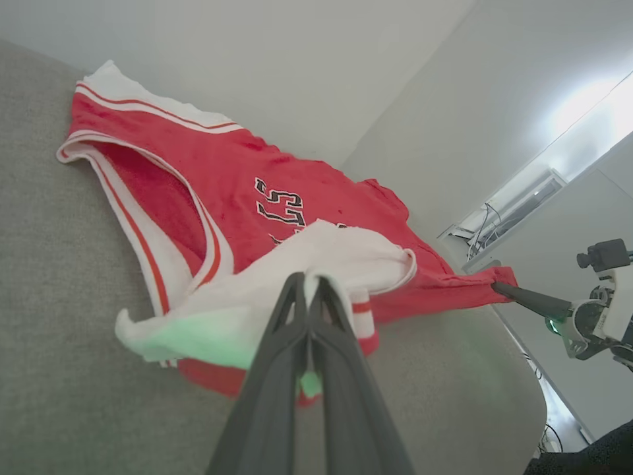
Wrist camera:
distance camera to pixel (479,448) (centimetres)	29.8
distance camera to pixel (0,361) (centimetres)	12.8
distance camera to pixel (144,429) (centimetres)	14.7
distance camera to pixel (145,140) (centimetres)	26.1
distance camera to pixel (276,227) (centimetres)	29.5
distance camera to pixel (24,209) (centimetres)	17.1
